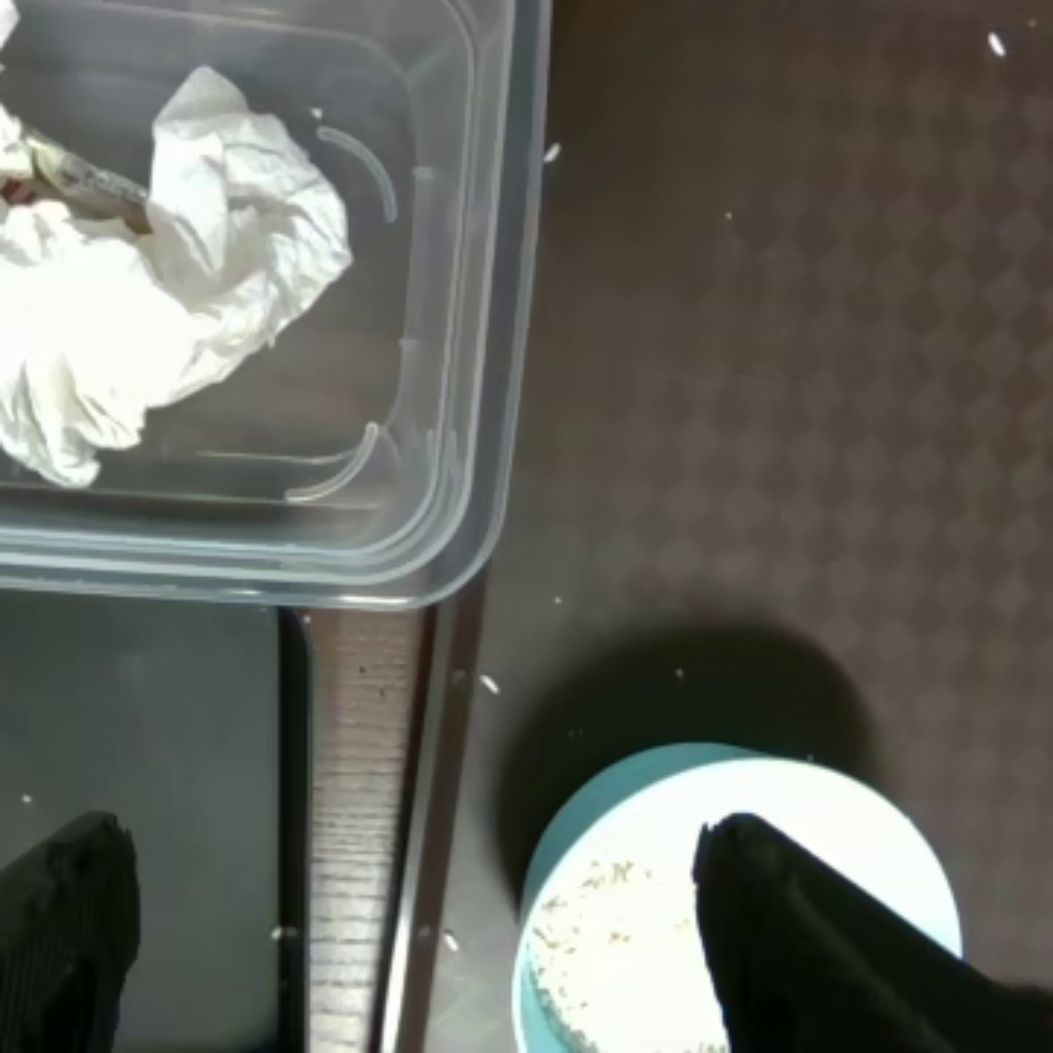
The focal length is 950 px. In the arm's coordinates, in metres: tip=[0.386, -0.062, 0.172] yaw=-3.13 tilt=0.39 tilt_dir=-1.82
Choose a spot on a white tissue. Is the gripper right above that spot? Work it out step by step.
White tissue: pixel (103, 320)
Where the gripper would land: (346, 594)
Error right in the picture ≈ -0.053 m
Error up in the picture ≈ 0.068 m
Picture right, in the arm's axes = (cos(yaw), sin(yaw)) = (cos(-3.13), sin(-3.13)) = (-1.000, -0.012)
Picture up, in the arm's axes = (-sin(yaw), cos(yaw)) = (0.012, -1.000)
Move = error right × picture right + error up × picture up = -0.053 × (-1.000, -0.012) + 0.068 × (0.012, -1.000) = (0.054, -0.067) m
New position = tip + move = (0.386, -0.062) + (0.054, -0.067) = (0.440, -0.129) m
Distance to move = √(0.054² + (-0.067)²) = 0.086 m
Lined up (within 0.02 m)? 0.086 ≥ 0.02, so no
